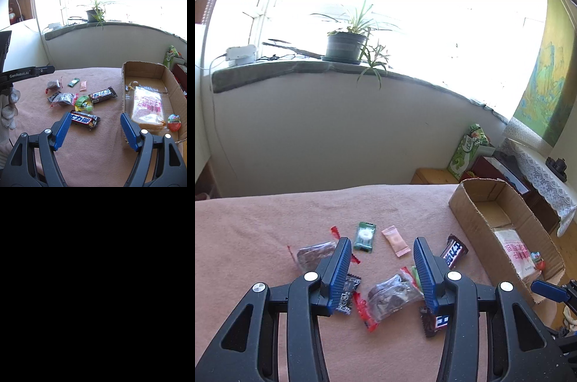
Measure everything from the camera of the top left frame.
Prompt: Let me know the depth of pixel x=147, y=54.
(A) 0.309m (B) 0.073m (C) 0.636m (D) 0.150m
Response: C

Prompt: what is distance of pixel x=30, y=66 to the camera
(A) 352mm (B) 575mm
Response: B

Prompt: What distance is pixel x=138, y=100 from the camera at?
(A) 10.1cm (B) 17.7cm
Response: B

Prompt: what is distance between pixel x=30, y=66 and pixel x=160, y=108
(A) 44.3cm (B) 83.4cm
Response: B

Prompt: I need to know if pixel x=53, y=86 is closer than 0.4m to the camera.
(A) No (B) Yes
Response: B

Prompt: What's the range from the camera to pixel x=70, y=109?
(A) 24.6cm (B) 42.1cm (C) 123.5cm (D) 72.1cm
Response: A

